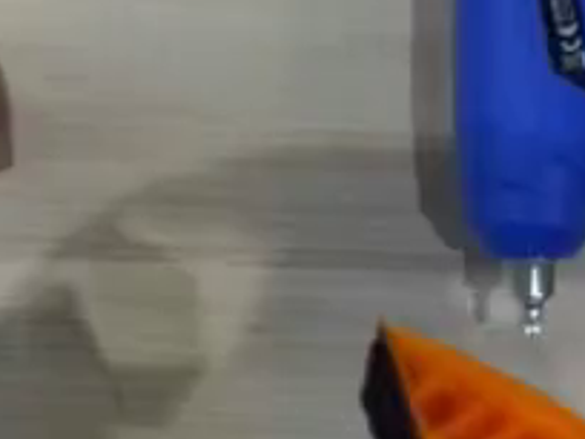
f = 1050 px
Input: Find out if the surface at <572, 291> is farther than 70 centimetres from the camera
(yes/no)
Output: no
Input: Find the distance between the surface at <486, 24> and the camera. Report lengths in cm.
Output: It's roughly 32.8 centimetres from the lens.
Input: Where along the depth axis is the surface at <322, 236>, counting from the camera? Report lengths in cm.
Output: That's 35.7 centimetres.
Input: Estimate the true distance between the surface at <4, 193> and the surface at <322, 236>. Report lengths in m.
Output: About 0.107 metres apart.
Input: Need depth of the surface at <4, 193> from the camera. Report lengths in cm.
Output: The surface at <4, 193> sits about 34.2 centimetres away.
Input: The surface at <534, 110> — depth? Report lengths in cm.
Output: Maybe 32.2 centimetres.
